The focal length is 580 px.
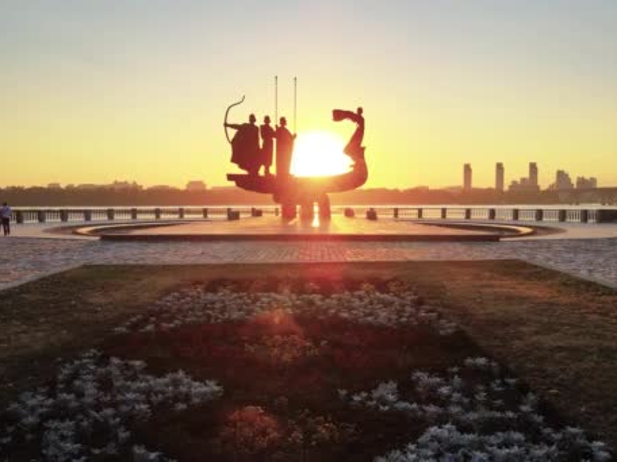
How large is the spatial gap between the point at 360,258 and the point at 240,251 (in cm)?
386

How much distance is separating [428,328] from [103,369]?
3893 millimetres

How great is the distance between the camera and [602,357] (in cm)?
594

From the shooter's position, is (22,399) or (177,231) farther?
(177,231)

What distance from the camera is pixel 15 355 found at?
20.0ft

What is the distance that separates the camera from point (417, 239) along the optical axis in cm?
2088

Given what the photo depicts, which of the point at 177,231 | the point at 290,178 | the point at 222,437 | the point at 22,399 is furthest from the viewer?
the point at 290,178

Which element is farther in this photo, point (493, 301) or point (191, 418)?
point (493, 301)

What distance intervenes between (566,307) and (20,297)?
8.60 metres

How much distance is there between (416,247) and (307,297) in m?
9.91

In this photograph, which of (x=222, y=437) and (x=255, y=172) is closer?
(x=222, y=437)

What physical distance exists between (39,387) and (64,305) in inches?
153

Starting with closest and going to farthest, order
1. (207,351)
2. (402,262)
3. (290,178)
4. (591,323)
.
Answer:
(207,351) < (591,323) < (402,262) < (290,178)

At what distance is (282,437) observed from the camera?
4075 millimetres

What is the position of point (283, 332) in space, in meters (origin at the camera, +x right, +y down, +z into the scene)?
(-0.31, 1.24, 7.00)

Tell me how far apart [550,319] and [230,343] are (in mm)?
4259

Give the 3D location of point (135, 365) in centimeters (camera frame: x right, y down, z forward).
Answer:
(-172, 134, 570)

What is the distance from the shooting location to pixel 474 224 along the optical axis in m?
29.5

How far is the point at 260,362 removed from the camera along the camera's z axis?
5.81 meters

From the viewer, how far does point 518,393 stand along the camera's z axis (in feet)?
16.4

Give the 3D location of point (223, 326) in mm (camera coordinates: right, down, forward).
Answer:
(-1084, 1223, 7354)

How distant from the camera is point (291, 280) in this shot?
36.1 feet

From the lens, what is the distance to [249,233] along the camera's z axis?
21045mm
